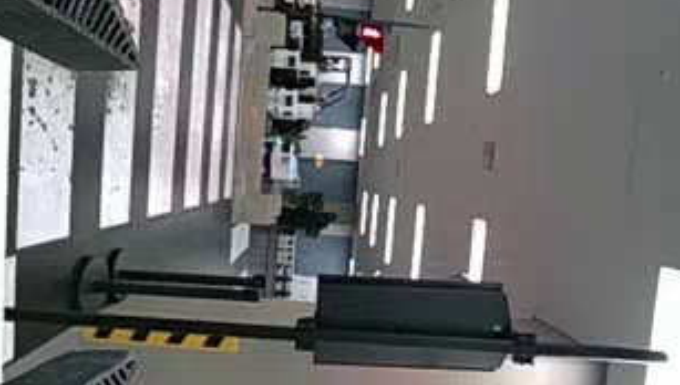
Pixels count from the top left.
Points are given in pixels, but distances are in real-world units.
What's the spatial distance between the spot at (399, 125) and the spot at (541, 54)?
5.18 metres
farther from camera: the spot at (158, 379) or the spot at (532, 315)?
The spot at (532, 315)
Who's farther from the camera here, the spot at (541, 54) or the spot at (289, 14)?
The spot at (289, 14)
